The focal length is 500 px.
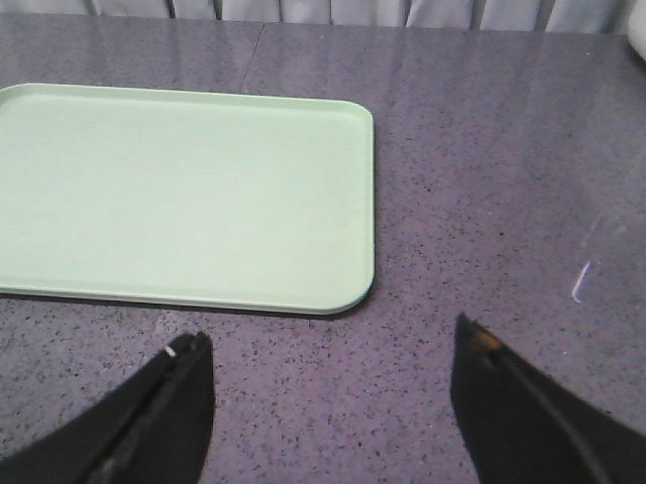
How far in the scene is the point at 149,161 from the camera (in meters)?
0.427

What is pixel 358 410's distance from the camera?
268 millimetres

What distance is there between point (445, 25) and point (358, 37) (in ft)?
0.393

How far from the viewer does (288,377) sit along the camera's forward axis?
28.2cm

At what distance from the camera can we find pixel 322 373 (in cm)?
28.4

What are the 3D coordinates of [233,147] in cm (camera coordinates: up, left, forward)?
(7.4, 7.7, 44.4)

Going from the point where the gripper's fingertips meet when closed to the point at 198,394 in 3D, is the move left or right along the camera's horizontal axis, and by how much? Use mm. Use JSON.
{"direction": "left", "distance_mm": 28}

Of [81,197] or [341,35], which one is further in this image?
[341,35]

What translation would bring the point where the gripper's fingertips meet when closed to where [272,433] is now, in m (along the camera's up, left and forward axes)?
(-0.073, 0.028, 0.143)

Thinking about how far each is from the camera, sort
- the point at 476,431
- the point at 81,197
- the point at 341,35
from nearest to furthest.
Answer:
the point at 476,431
the point at 81,197
the point at 341,35

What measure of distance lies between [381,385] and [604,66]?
503mm

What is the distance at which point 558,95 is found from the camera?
527 millimetres

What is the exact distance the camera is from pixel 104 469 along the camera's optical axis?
6.6 cm

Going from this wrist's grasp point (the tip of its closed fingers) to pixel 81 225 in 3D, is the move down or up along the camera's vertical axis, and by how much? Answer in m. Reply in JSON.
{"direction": "up", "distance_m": 0.036}

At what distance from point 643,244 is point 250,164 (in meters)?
0.307

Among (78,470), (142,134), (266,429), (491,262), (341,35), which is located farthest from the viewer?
(341,35)

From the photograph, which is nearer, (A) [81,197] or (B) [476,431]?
(B) [476,431]

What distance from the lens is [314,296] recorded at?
1.055 feet

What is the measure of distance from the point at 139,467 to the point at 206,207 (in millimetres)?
319

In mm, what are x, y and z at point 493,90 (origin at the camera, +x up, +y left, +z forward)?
(149, -184, 532)

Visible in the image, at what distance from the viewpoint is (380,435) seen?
259 mm

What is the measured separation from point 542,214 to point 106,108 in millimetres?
408

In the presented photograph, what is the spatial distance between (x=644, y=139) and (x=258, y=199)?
36.2 cm

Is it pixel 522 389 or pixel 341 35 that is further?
pixel 341 35

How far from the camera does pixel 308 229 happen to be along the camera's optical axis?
14.49 inches

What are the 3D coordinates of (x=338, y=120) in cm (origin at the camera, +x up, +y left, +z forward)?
(10.6, -1.8, 48.1)

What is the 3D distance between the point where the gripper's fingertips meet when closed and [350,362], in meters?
0.180
